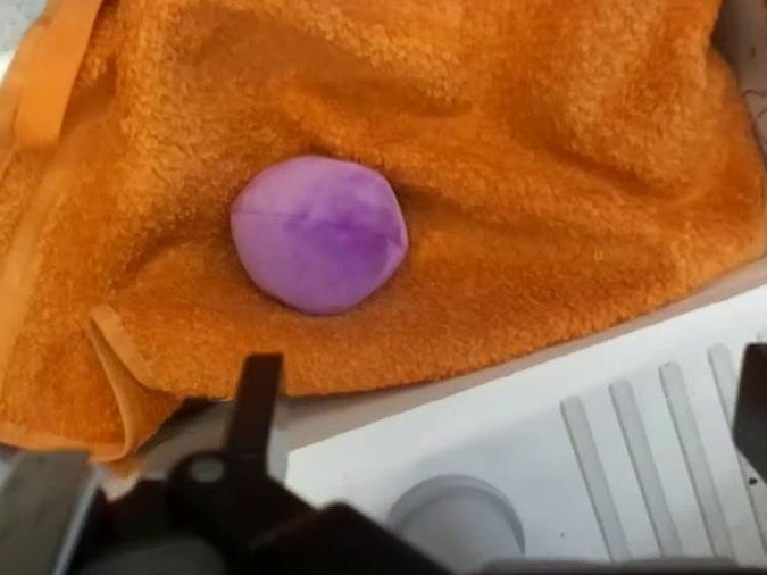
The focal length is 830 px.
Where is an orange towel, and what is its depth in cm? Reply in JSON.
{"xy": [441, 32], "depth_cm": 28.1}
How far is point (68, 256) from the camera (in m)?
0.312
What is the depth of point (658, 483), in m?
0.294
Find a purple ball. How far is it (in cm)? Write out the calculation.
Pixel: (319, 234)
Endpoints: (245, 270), (393, 195)
Size in pixels = √((393 - 245)² + (270 - 195)²) = 166 px
True size ≈ 6.1 cm
Depth = focal length · true size / size in pixels = 830 · 6.1 / 166 = 30.5 cm
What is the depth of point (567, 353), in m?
0.286
